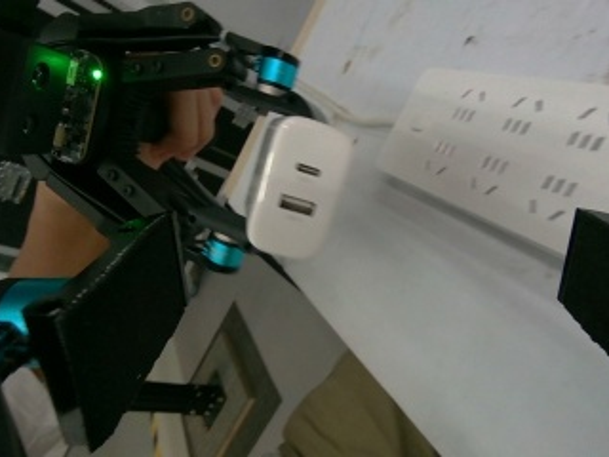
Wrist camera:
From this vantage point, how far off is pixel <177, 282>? 9.6 centimeters
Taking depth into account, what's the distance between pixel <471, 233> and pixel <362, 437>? 28.0 centimeters
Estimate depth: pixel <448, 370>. 24.9 centimeters
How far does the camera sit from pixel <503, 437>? 21.1 centimeters
